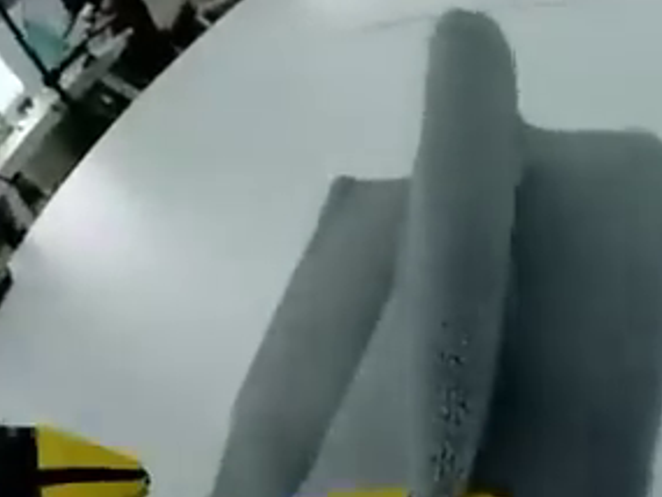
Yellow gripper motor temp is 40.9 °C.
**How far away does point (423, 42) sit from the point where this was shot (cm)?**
37.8 centimeters

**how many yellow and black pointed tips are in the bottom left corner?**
Just one

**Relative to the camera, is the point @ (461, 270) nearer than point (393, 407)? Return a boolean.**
true

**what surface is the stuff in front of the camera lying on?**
It's on a smooth white surface, likely a tabletop with a curved edge.

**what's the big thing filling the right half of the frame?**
It's a soft-looking grey item, probably folded fabric, with a long raised strip along it.

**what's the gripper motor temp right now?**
40.9 °C

